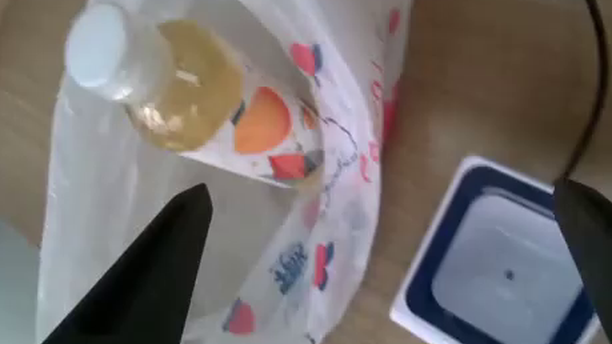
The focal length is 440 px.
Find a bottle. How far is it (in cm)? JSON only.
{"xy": [208, 108], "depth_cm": 20.2}
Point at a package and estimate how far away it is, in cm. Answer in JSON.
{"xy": [334, 22], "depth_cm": 22.3}
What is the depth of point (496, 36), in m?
0.296
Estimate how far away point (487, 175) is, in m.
0.225
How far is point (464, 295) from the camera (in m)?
0.219
